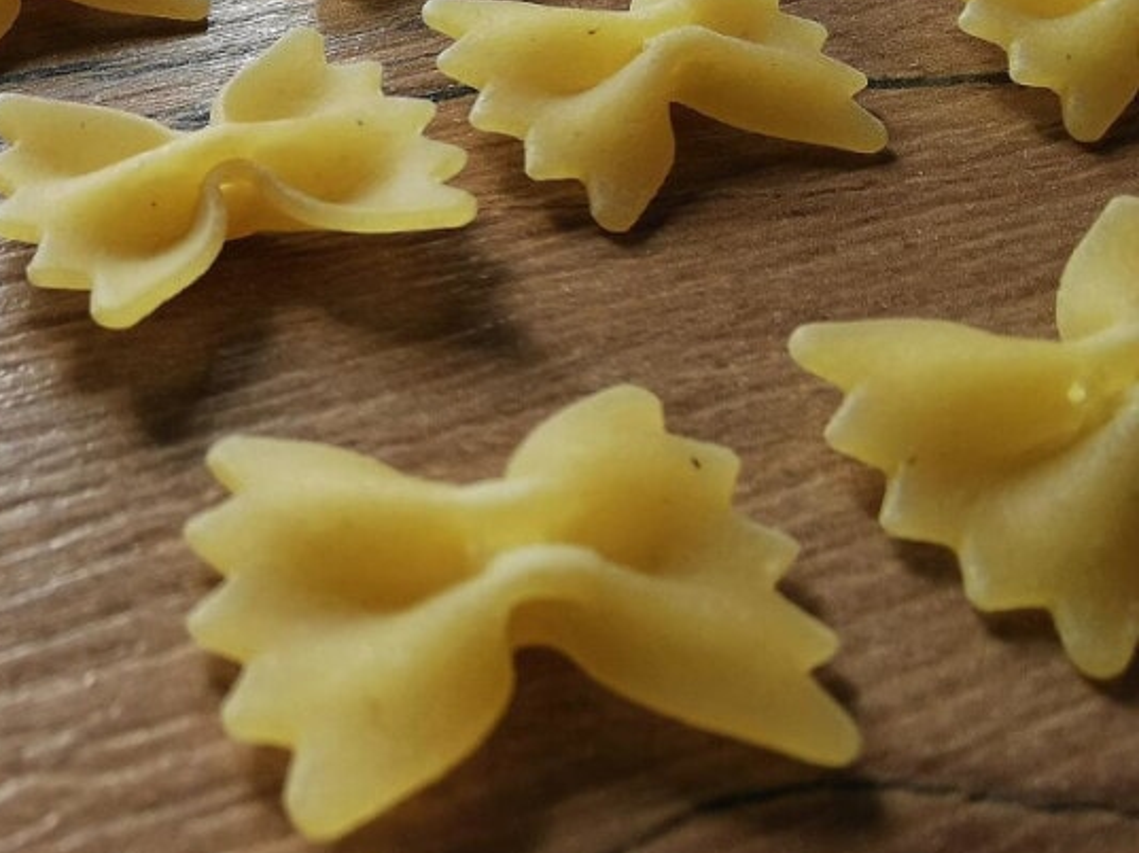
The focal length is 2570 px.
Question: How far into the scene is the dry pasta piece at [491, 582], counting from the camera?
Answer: approximately 14.2 cm

